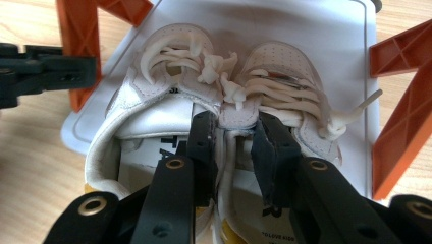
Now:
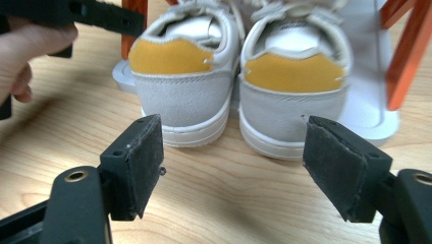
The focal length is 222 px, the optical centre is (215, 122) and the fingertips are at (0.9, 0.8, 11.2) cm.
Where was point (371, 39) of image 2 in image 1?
[358, 88]
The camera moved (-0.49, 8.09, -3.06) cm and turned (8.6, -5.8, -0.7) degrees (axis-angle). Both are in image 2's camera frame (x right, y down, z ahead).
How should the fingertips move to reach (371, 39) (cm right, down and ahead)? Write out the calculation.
In image 1: (358, 88)
Lens distortion: small
Without the rotation = (358, 88) rotated by (-8.6, 5.8, 0.7) degrees = (390, 122)
Shift in y = 122 - 39 = 83 px
Pixels from centre = 122 - 122 = 0 px
Depth = (focal length * move down - pixels from centre * move ahead) / shift = (222 * 8.09 - 0 * (-3.06)) / 83 = (1795.98 - 0) / 83 = 1795.98 / 83 = 21.6 cm
Right of the camera ~ 15.4 cm
Down from the camera ~ -8.3 cm
From the fingertips = (right, down, depth) - fingertips = (15.4, -8.3, 21.6) - (0.9, 0.8, 11.2) = (14.5, -9.1, 10.4) cm
Is that point where the fingertips would close? no
